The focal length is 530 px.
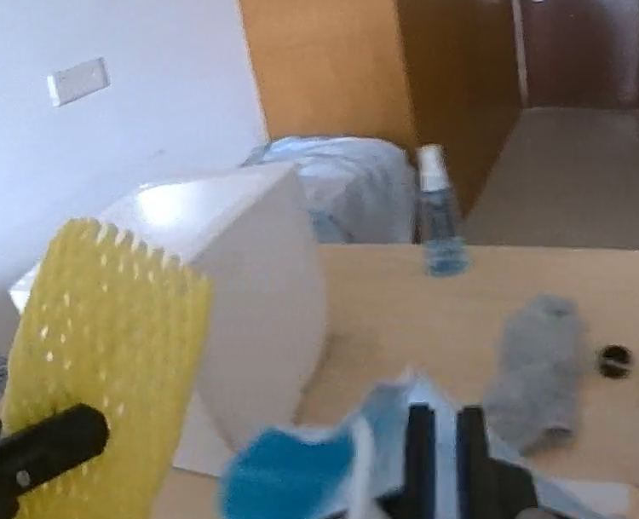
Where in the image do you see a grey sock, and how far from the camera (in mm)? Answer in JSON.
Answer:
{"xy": [541, 372], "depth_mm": 327}

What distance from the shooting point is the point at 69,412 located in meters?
0.158

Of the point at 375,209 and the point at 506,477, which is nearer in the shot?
the point at 506,477

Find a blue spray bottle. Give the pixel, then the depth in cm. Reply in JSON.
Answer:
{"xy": [440, 215], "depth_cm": 47.5}

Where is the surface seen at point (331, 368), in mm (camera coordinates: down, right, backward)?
(89, 8, -424)

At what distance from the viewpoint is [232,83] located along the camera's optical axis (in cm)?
174.3

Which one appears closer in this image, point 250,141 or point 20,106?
point 20,106

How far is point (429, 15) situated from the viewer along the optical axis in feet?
5.776

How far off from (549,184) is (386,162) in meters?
1.228

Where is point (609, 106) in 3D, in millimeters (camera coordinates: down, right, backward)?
(-1211, 2134, -3392)

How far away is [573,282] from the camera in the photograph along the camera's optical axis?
0.436 meters

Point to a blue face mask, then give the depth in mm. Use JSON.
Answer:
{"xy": [290, 483], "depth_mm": 127}

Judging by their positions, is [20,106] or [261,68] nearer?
[20,106]

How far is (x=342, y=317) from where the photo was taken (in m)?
0.484

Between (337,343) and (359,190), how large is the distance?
1089 millimetres

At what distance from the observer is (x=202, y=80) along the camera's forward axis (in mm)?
1613

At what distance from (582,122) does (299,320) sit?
3.524 metres

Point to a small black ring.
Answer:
(615, 361)

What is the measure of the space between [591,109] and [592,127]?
47.7cm

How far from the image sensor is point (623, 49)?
3.122 meters

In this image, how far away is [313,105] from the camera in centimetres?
179.0
